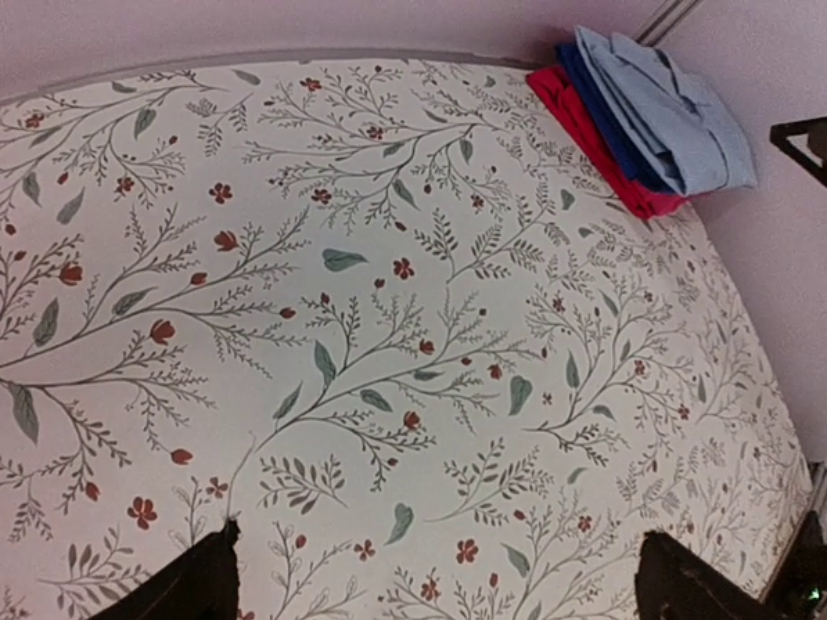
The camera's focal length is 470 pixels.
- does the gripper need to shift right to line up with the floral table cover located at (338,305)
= No
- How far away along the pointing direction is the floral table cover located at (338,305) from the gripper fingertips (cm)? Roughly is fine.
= 22
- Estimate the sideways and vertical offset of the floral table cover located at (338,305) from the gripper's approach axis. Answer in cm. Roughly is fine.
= 6 to the left; 3 down
